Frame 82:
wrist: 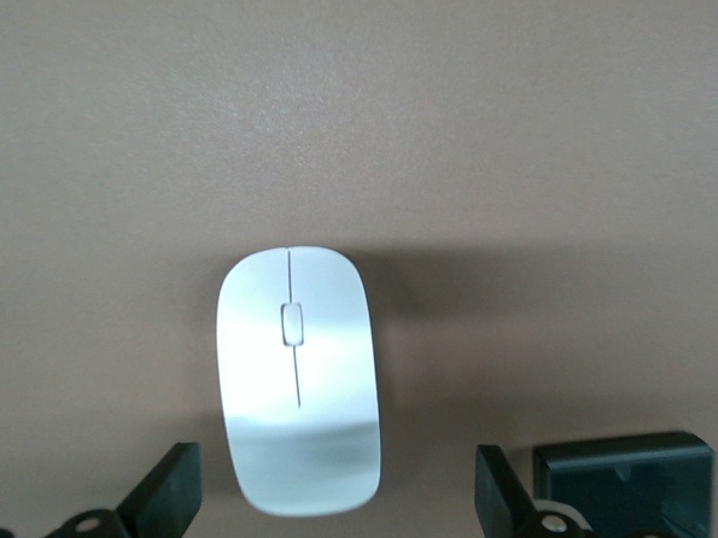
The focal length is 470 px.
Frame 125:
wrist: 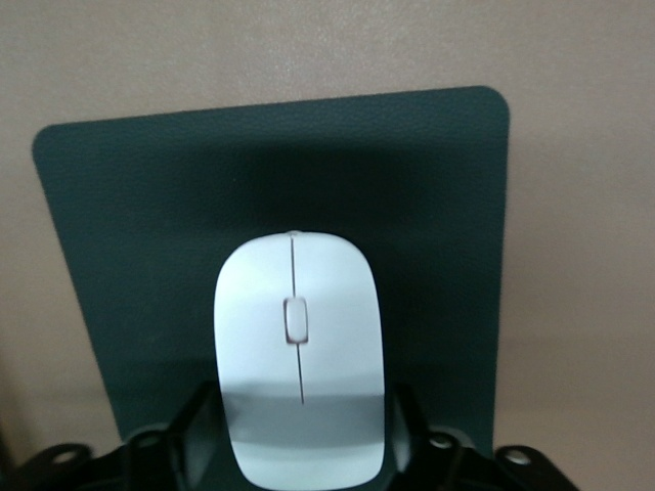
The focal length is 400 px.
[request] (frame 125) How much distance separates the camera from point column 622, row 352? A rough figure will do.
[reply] 16 centimetres
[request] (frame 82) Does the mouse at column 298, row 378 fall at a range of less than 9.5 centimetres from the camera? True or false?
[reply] False
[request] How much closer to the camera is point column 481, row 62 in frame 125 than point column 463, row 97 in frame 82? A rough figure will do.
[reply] 5 centimetres
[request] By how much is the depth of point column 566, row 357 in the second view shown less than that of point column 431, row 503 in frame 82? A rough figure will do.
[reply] 4 centimetres
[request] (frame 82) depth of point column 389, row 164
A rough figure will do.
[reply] 18 centimetres
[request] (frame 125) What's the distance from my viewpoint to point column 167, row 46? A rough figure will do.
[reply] 13 centimetres
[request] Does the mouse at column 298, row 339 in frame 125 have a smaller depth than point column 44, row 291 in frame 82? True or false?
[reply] True
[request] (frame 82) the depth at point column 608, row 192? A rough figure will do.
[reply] 19 centimetres
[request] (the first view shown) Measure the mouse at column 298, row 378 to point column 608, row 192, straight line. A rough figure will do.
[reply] 14 centimetres
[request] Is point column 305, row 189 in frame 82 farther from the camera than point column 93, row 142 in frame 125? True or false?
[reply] True
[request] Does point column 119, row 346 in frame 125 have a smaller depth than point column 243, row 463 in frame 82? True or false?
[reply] True
